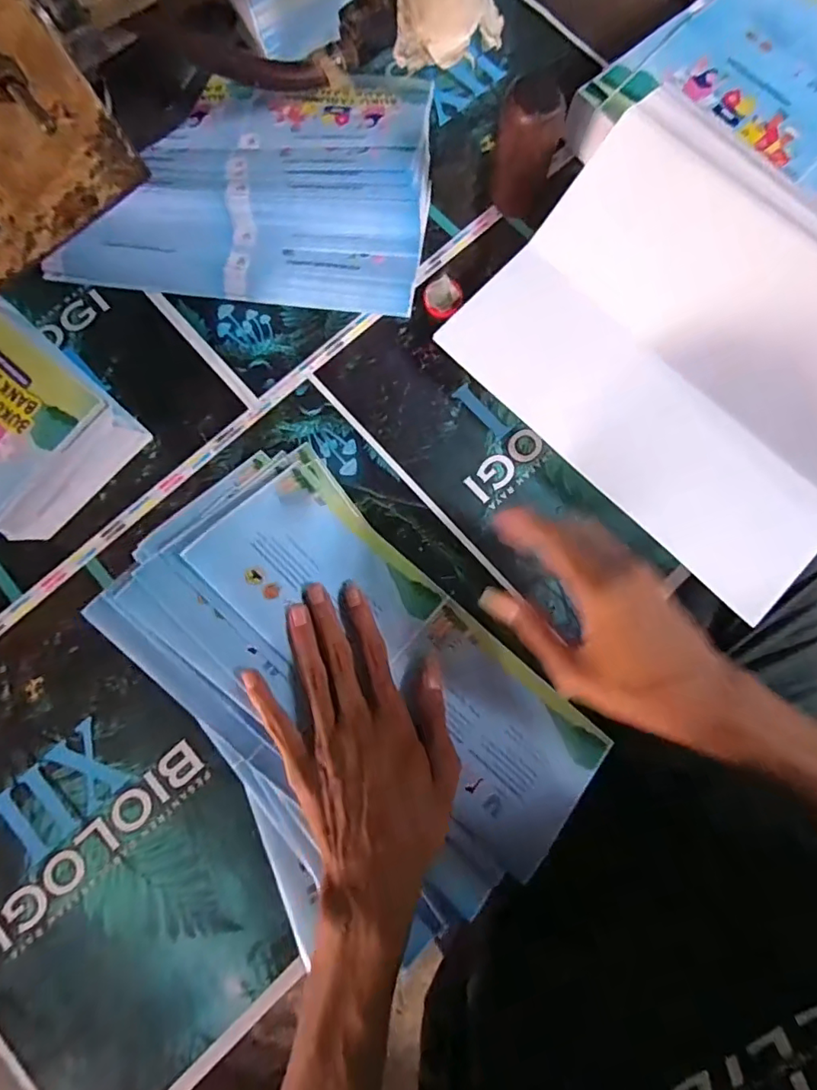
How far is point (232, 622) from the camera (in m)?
0.342
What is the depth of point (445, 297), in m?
0.431
